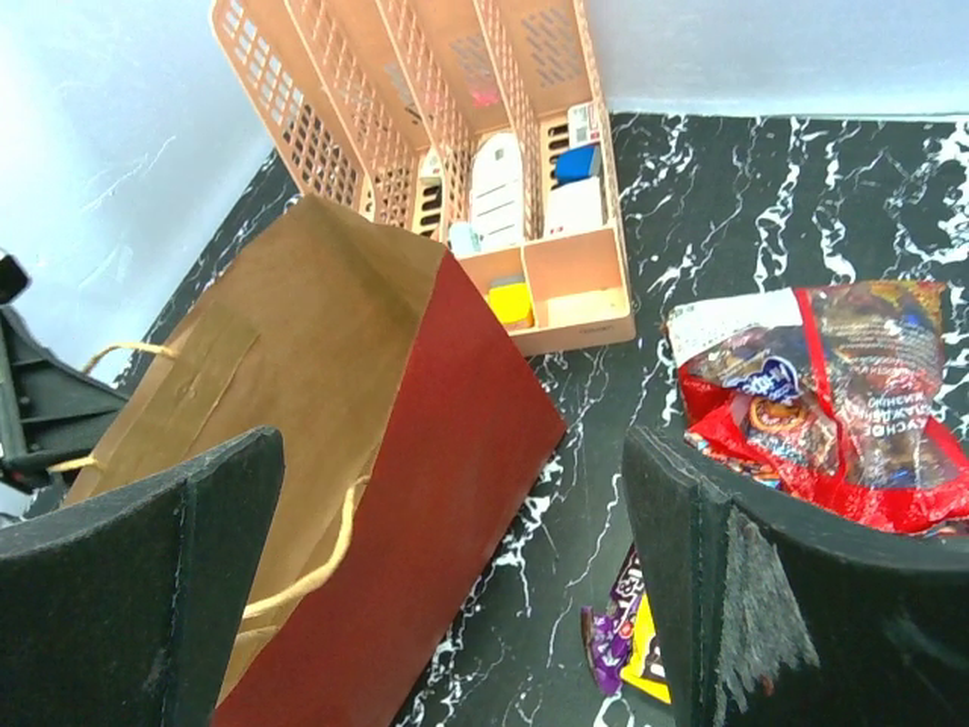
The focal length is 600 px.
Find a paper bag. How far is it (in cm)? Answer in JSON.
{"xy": [341, 311], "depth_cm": 44.0}
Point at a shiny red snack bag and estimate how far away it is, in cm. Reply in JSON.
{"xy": [809, 385], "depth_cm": 38.5}
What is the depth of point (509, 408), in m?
0.421
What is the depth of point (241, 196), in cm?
87.4
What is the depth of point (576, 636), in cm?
44.6
